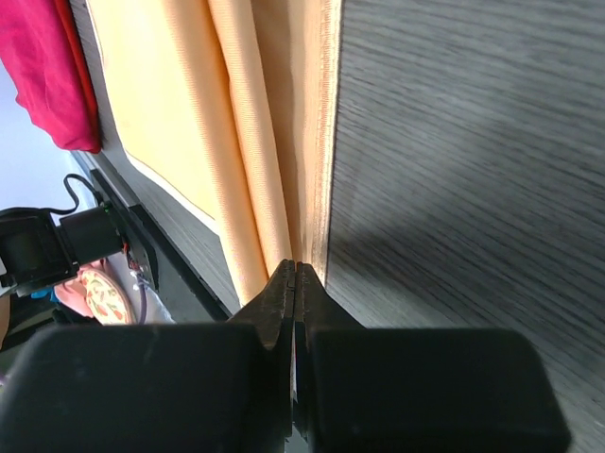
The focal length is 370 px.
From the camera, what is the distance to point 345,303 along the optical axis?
0.502 feet

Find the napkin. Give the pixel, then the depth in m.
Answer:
[170,113], 0.214 m

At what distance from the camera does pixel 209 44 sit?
0.132 metres

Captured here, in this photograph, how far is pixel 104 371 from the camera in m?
0.032

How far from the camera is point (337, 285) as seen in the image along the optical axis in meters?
0.153

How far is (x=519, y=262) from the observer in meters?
0.088

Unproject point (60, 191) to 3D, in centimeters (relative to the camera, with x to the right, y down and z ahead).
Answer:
(-46.2, -6.7, 69.7)

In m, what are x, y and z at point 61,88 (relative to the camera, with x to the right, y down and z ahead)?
(-0.236, -0.135, 0.357)

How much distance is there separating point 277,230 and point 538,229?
9.1cm

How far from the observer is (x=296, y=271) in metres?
0.130

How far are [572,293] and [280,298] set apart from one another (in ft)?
0.226

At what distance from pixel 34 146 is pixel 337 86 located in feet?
2.310

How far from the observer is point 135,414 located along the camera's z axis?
0.097 feet

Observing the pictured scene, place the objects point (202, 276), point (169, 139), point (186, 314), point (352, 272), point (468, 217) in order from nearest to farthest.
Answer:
point (468, 217) < point (352, 272) < point (169, 139) < point (202, 276) < point (186, 314)

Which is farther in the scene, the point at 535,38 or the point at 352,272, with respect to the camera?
the point at 352,272

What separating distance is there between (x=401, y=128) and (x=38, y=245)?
0.421 metres

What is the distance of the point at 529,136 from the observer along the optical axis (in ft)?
0.253

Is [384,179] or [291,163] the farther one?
[291,163]
